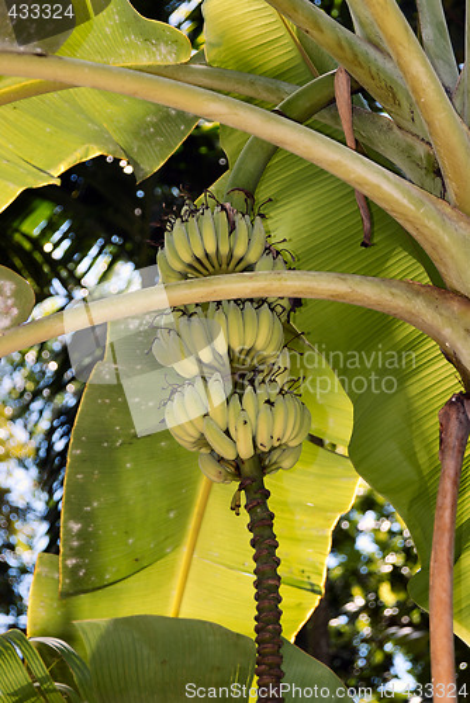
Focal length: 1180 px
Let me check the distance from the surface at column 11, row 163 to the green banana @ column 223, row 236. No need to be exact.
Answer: About 0.8 m apart.
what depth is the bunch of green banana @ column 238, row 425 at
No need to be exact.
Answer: I'd say 2.2 m.
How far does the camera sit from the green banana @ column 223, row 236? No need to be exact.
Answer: Roughly 2.3 m from the viewpoint.
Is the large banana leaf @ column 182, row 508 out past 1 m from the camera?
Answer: Yes.
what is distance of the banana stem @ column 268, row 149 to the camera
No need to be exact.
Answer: 2.4 m from the camera.
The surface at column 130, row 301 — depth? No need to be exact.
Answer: Roughly 2.1 m.
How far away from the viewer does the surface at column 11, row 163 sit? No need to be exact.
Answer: 2.9 m or so.
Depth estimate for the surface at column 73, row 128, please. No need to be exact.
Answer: It's 3.0 m away.
